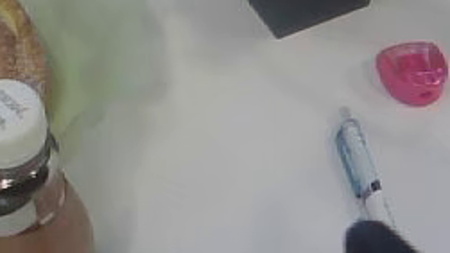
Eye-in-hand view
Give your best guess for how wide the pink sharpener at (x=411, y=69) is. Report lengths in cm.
3.9 centimeters

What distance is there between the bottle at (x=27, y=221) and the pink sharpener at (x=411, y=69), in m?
0.277 meters

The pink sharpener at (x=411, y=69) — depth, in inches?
20.8 inches

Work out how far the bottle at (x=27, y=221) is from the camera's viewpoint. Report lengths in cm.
35.6 centimeters

